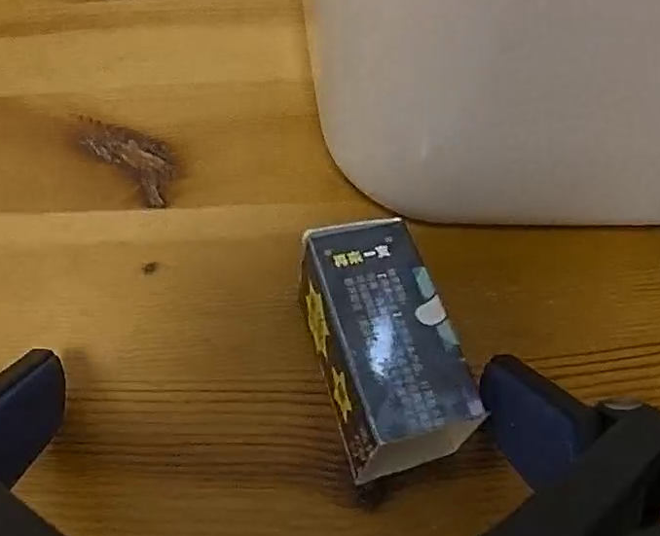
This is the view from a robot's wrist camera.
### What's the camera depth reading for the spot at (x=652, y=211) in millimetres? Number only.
180

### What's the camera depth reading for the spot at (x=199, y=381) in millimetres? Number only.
167

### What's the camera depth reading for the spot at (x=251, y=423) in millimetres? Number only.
162

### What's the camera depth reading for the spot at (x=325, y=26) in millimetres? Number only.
155

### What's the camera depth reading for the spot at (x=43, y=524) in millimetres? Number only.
70

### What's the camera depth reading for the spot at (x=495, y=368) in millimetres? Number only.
142

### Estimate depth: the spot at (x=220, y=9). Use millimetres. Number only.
241

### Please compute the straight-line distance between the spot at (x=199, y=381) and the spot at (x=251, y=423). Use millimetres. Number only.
16

